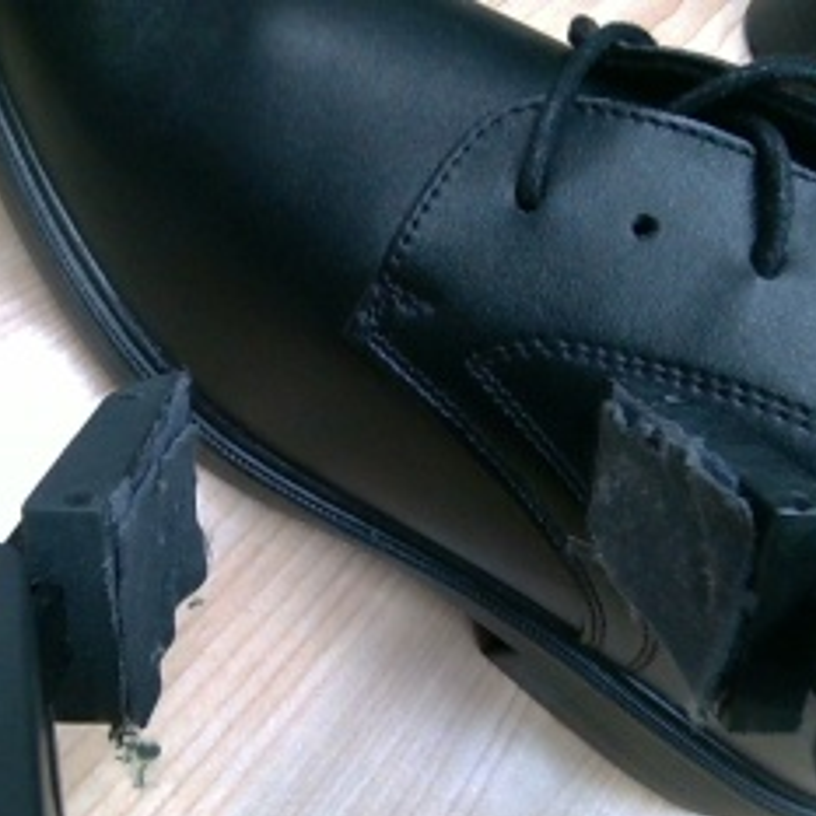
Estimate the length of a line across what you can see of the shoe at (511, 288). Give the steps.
Actual size ≈ 10.0 cm
Edge pixels: (330, 520), (692, 57)
Size in pixels = √((692 − 330)² + (520 − 57)²) = 588 px
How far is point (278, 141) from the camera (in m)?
0.127
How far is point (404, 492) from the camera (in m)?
0.142
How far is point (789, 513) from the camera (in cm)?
6.7
